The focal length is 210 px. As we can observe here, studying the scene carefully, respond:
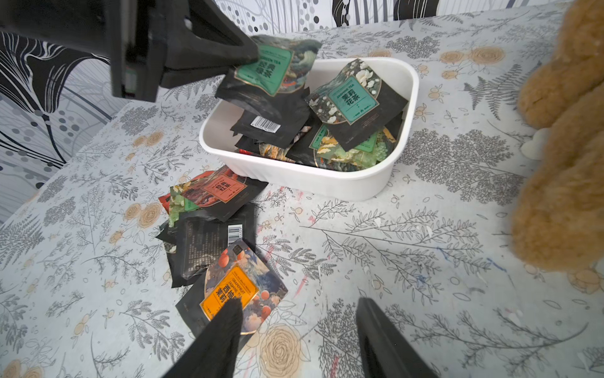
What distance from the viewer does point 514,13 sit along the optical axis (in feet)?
1.068

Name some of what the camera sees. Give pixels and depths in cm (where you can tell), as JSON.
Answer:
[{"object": "jasmine tea bag", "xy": [355, 98], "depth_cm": 23.7}, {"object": "single white storage box", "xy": [326, 183]}, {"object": "orange tea bag", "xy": [235, 288], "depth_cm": 21.6}, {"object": "table", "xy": [424, 262], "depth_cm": 18.8}]

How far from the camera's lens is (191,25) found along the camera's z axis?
146mm

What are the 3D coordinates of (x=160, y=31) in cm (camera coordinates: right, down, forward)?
(-9.0, -9.5, 13.7)

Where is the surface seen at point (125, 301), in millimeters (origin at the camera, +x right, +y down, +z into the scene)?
(-207, 125, 252)

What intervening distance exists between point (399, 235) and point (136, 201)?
38.5cm

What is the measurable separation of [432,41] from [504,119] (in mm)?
186

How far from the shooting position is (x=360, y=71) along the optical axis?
0.814 feet

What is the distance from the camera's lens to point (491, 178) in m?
0.209

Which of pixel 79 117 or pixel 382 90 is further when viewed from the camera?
pixel 79 117

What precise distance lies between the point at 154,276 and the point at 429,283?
30.0 centimetres

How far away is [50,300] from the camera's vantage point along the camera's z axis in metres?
0.283

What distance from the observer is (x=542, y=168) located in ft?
0.500

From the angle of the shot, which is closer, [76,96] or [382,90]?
[382,90]

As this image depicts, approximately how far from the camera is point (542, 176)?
0.151 metres

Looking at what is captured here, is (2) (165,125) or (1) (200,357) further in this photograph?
(2) (165,125)

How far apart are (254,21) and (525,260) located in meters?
0.648

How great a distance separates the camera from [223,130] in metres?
0.303
